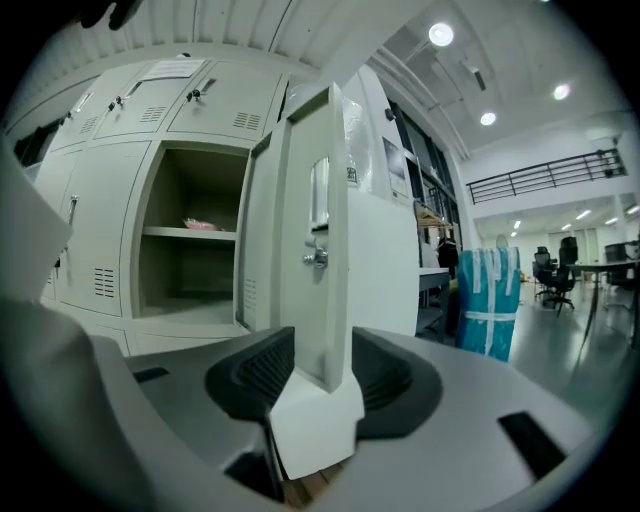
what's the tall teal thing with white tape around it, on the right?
a wrapped package
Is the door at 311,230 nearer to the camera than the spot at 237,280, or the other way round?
Of the spot at 237,280 and the door at 311,230, the one in front from the camera's view is the door at 311,230.
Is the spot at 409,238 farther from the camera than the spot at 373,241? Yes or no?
yes
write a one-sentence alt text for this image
Fisheye wrist-camera view of a gripper in front of an open storage compartment, with a bright office space off to the right.
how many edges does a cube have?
12 edges
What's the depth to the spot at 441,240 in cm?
The spot at 441,240 lies at roughly 207.0 cm from the camera.
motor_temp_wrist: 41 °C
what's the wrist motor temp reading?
41 °C
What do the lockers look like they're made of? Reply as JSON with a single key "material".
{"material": "metal"}
